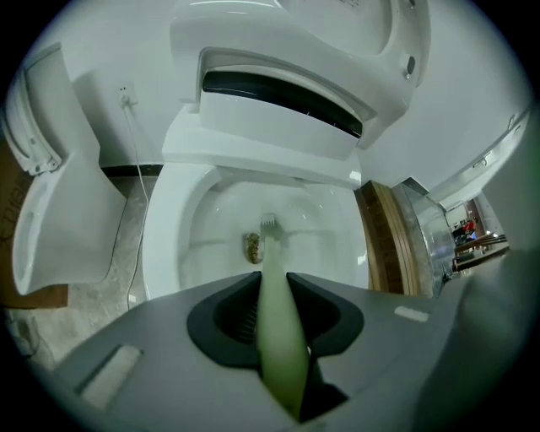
[request] So is the point at [169, 116] further from the camera than 30 inches, would you say? True or false?
[reply] False
[request] So is the point at [312, 140] further from the camera than 4 inches, would you say? True or false?
[reply] True
[request] So is the point at [186, 218] further from the camera than 15 inches, would you say? True or false?
[reply] False
